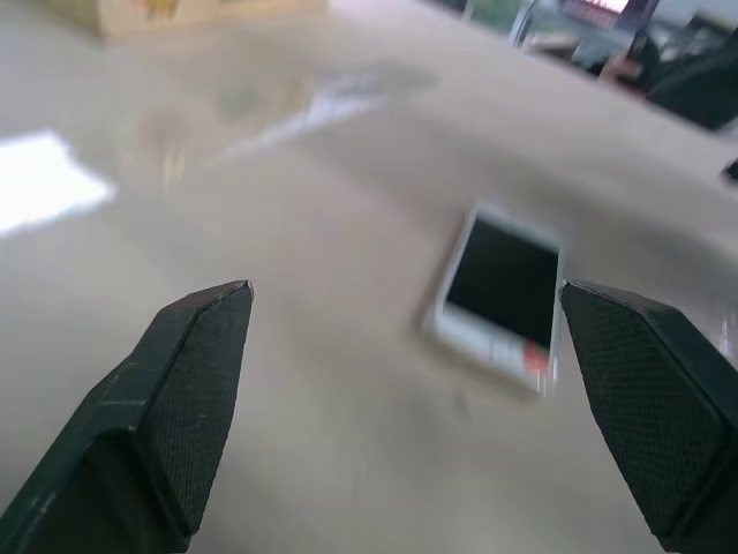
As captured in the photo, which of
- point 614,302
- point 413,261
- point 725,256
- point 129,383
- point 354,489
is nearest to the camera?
point 129,383

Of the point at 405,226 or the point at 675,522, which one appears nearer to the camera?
the point at 675,522

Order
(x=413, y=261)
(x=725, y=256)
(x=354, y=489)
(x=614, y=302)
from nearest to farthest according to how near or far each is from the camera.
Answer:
(x=614, y=302) → (x=354, y=489) → (x=413, y=261) → (x=725, y=256)

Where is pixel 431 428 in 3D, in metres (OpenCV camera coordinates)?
(0.022, 0.053, 0.162)

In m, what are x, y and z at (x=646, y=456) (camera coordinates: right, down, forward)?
(0.044, 0.028, 0.072)

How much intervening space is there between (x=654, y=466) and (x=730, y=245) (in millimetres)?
355

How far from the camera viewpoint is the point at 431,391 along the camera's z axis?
0.175 metres

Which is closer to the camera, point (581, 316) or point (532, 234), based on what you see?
point (581, 316)

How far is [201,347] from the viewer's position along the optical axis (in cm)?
7.3

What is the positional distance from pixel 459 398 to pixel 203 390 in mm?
122

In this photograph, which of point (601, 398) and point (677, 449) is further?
point (601, 398)

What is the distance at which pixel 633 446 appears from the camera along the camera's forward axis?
0.246 feet

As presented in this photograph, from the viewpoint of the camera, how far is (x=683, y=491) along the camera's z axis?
64 mm

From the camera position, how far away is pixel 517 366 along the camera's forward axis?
19.4 centimetres

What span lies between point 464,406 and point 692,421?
4.52 inches

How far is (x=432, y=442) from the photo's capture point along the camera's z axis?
157 mm

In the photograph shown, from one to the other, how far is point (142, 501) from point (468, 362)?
149 mm

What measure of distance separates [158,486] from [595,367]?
0.079 metres

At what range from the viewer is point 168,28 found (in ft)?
1.173

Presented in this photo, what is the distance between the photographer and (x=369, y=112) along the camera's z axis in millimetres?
359

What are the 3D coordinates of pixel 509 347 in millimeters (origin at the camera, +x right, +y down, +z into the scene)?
(61, 30, 199)

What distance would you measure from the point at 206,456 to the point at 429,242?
18.7 centimetres

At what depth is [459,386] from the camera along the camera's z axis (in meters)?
0.180
